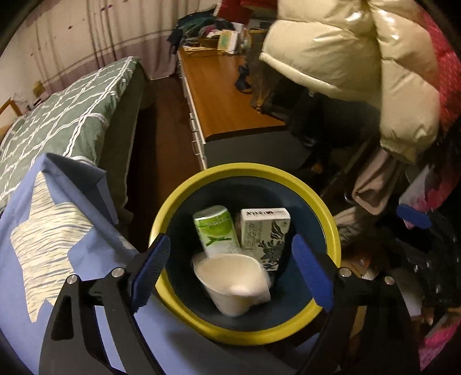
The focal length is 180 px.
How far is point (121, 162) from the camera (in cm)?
80.2
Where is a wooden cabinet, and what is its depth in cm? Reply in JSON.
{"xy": [228, 101], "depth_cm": 60.2}
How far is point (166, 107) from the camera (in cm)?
172.7
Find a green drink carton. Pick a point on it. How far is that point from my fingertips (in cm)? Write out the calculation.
Where the fingertips would meet: at (228, 236), depth ~ 13.1 cm
Green drink carton: at (216, 231), depth ~ 23.7 cm
Ahead = object depth - fingertip depth = 23.7 - 13.1 = 10.6 cm
Right of the fingertips ~ -1.6 cm
Down from the fingertips ~ 2.1 cm
Total distance = sqrt(ahead**2 + right**2 + down**2) = sqrt(10.6**2 + (-1.6)**2 + 2.1**2) = 10.9 cm
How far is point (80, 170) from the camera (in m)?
0.275
